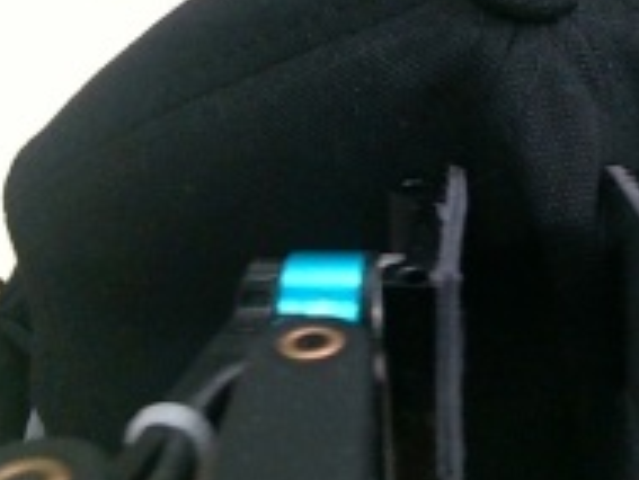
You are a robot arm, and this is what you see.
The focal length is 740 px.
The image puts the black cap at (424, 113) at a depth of 0.101 metres.
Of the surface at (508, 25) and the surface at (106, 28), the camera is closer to the surface at (508, 25).
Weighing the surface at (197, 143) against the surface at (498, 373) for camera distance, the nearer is the surface at (498, 373).
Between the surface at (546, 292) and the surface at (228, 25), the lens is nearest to the surface at (546, 292).
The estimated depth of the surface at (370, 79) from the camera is 0.103 metres.
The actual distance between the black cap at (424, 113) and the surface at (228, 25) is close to 0.039 metres.
